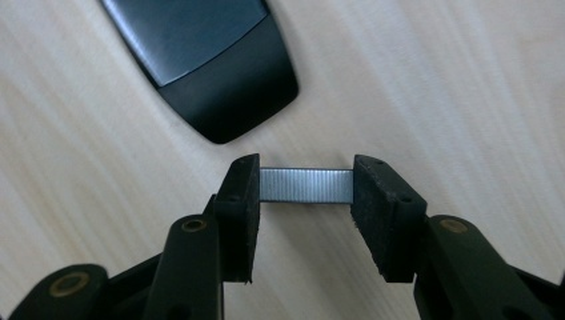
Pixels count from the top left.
(1) Range to the surface at (389, 68)? Reply in plain English.
Solution: Approximately 110 millimetres.
(2) Range to the surface at (176, 132)? Reply in plain English.
Solution: Approximately 115 millimetres.
(3) Range to the surface at (293, 199)? Reply in plain English.
Solution: Approximately 92 millimetres.
(4) Range to the surface at (408, 130)? Reply in plain English.
Solution: Approximately 113 millimetres.
(5) Range to the surface at (192, 91)? Reply in plain English.
Solution: Approximately 97 millimetres.
(6) Range to the surface at (16, 296)? Reply in plain English.
Solution: Approximately 125 millimetres.
